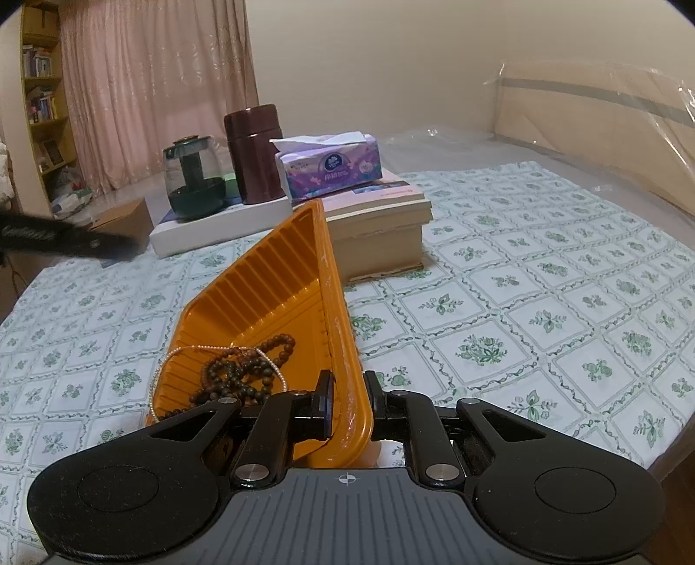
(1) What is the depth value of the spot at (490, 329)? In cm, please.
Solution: 32.5 cm.
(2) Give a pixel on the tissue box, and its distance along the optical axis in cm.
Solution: (329, 166), 40.1 cm
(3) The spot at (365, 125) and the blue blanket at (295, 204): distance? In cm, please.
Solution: I'd need a view that shows the blue blanket, and this one doesn't.
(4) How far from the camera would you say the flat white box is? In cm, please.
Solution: 58.5 cm.
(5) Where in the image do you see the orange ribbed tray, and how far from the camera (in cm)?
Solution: (269, 278), 30.8 cm
